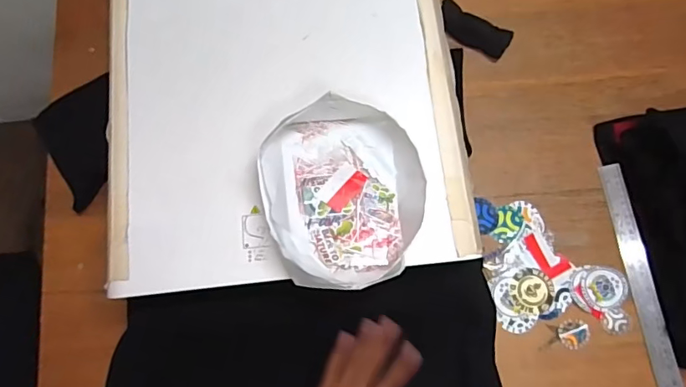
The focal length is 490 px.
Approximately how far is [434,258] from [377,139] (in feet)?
0.475

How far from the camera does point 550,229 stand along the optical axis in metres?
0.702

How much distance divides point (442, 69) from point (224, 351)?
460mm

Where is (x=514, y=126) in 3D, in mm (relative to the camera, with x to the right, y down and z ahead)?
(260, -102, 740)

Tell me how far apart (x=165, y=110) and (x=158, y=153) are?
5.3 cm

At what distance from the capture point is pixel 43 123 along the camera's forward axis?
727 millimetres

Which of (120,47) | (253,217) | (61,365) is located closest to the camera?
(253,217)

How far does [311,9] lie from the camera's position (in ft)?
1.967

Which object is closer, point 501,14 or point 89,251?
point 89,251

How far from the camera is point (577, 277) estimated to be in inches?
26.46

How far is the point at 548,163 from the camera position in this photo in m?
0.723

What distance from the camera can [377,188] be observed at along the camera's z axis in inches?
20.68

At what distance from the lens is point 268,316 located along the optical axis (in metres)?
0.680

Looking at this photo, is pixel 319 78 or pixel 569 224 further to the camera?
pixel 569 224

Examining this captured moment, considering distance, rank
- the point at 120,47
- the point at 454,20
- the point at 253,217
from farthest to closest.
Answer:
1. the point at 454,20
2. the point at 120,47
3. the point at 253,217

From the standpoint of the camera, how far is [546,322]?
25.87 inches

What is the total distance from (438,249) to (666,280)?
346 millimetres

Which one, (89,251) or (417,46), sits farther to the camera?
(89,251)

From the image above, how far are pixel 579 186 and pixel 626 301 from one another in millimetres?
169

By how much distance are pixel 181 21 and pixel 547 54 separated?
21.62 inches

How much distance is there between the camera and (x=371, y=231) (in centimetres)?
51.8

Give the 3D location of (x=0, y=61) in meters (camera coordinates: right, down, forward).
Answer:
(-1.113, -0.428, 1.583)

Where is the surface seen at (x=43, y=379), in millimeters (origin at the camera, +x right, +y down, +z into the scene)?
(-391, 243, 636)
